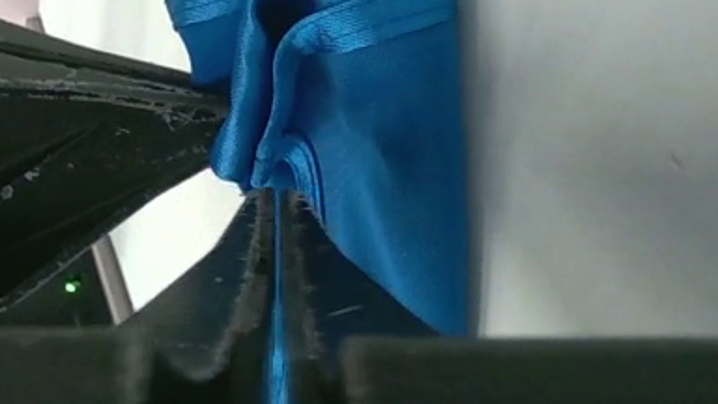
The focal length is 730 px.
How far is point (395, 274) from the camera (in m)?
0.156
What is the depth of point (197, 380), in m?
0.040
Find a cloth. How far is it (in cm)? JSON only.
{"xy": [326, 32], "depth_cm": 14.7}
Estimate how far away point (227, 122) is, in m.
0.173
